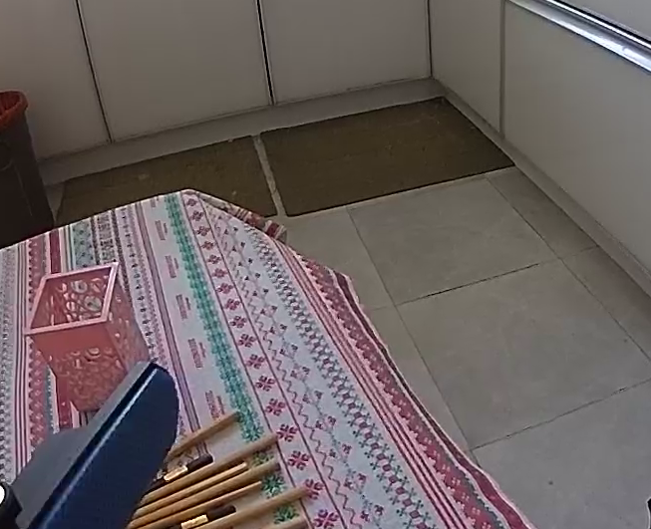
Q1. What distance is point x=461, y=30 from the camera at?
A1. approx. 124 cm

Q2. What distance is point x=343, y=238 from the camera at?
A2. approx. 113 cm

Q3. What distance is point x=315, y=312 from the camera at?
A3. approx. 59 cm

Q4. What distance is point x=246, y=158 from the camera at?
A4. approx. 142 cm

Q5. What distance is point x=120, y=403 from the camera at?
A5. approx. 10 cm

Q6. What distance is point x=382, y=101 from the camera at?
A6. approx. 152 cm

